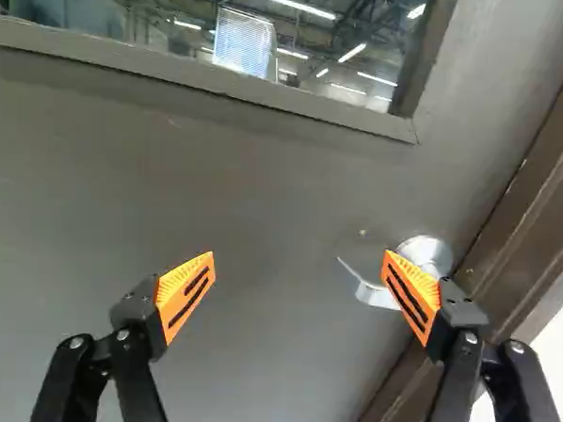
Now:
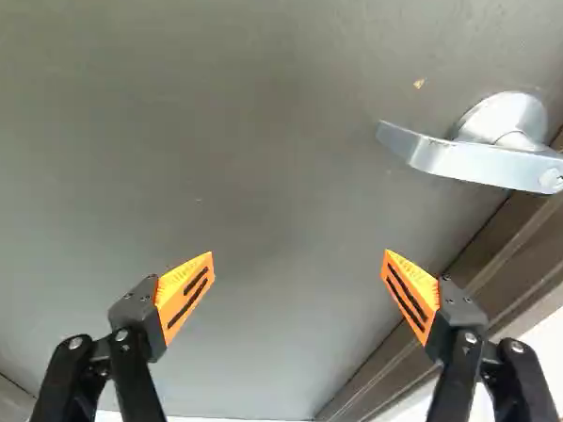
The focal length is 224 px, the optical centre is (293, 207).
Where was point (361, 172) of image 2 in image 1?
[327, 283]
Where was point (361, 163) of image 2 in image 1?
[328, 277]
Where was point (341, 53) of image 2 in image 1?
[310, 215]
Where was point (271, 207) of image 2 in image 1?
[258, 308]
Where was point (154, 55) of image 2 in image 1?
[182, 212]
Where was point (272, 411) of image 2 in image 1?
out of view
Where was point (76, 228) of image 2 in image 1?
[85, 323]
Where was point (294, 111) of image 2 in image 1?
[278, 246]
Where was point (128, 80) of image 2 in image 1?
[160, 225]
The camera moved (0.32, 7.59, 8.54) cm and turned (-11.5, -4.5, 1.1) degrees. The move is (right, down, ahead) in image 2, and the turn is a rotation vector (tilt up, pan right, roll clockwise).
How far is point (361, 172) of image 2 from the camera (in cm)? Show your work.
In image 1: (327, 283)
Lens distortion: small
Without the rotation = (327, 283) rotated by (11.5, 4.5, -1.1) degrees = (344, 235)
Disparity in y = 235 − 172 = 63 px
Pixels from centre = 235 − 207 = 28 px
Depth = (focal length × move down − pixels from centre × move ahead) ÷ disparity = (224 × 7.59 − 28 × 8.54) ÷ 63 = (1700.16 − 239.12) ÷ 63 = 1461.04 ÷ 63 = 23.2 cm
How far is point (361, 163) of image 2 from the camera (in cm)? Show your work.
In image 1: (328, 277)
Lens distortion: small
Without the rotation = (328, 277) rotated by (11.5, 4.5, -1.1) degrees = (345, 230)
Disparity in y = 230 − 163 = 67 px
Pixels from centre = 230 − 207 = 23 px
Depth = (focal length × move down − pixels from centre × move ahead) ÷ disparity = (224 × 7.59 − 23 × 8.54) ÷ 67 = (1700.16 − 196.42) ÷ 67 = 1503.74 ÷ 67 = 22.4 cm
